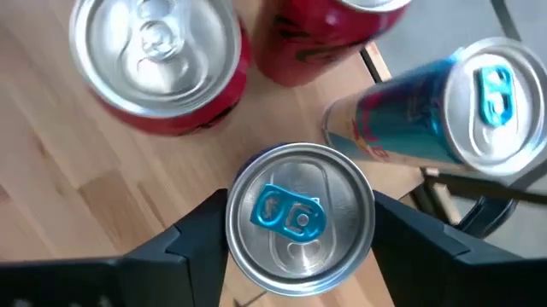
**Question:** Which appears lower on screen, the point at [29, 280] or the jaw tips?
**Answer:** The point at [29, 280] is lower in the photo.

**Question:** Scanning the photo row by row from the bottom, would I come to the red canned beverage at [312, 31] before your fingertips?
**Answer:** No.

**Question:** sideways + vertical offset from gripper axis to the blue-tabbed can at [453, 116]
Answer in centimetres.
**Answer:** The gripper should go 5.5 centimetres to the right and 3.3 centimetres up.

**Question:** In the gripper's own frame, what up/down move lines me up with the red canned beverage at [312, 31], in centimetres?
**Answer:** Go 6.4 centimetres up.

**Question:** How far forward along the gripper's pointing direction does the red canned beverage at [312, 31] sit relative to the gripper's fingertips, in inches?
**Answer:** 1.5 inches from the fingertips.

